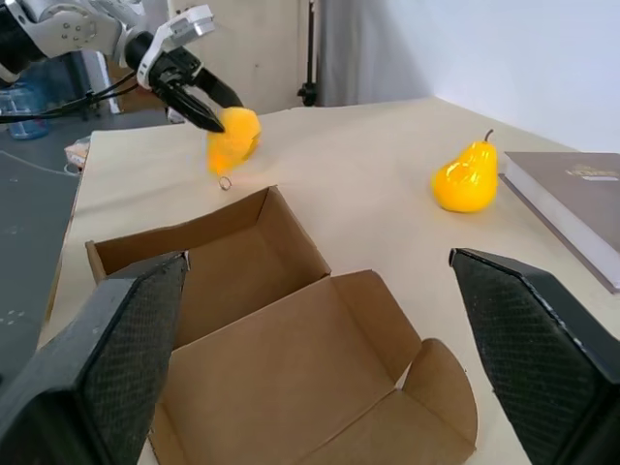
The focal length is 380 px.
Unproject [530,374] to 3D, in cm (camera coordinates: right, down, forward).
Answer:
(4.2, 2.6, 6.9)

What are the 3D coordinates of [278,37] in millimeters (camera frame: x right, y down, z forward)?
(-61, -481, 939)

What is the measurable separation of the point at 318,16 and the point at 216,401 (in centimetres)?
107.8

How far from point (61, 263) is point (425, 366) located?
1.135ft

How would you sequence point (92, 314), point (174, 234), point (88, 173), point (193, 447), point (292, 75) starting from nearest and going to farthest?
point (92, 314), point (193, 447), point (174, 234), point (88, 173), point (292, 75)

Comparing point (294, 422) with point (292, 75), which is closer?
point (294, 422)

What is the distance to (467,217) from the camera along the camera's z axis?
17.62 inches

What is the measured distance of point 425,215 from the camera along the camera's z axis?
45.2 cm

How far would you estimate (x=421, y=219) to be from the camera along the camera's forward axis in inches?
17.56

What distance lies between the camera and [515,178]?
505 millimetres

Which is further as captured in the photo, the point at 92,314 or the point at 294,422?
the point at 294,422

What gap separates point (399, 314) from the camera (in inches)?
9.48

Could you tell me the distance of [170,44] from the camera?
1.271 feet

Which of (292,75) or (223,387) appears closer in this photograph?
(223,387)

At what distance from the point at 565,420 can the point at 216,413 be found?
0.663 ft

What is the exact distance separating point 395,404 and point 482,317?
18.1 cm

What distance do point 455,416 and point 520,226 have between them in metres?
0.286

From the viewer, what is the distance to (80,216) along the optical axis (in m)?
0.440

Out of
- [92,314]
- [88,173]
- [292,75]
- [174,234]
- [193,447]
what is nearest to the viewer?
[92,314]

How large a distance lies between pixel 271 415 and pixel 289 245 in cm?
14.1

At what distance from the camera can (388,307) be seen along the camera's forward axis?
0.247 metres

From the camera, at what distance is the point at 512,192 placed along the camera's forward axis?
49.5cm

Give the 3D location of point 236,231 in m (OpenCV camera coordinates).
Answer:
(-0.060, 0.000, 0.347)
